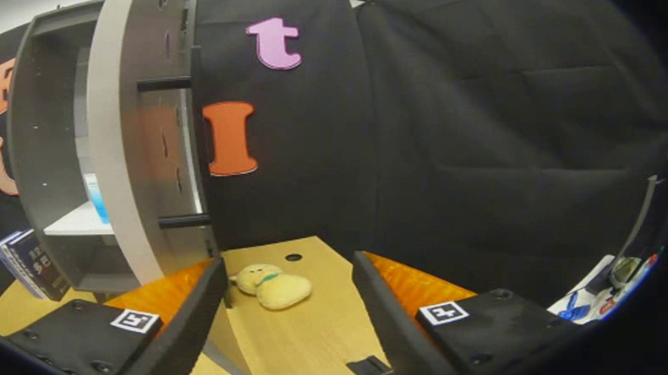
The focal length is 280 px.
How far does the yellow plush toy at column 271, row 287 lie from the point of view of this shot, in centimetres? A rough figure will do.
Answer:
Around 68 centimetres
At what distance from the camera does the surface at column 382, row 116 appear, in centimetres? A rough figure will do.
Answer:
Around 115 centimetres
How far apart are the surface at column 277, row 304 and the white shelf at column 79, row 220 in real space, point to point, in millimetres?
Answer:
Around 559 millimetres
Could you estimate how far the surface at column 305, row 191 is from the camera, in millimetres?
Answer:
Around 1103 millimetres
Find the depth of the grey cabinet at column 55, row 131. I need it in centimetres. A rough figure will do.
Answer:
Around 42 centimetres
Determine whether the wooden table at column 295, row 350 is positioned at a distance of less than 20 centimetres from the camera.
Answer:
No
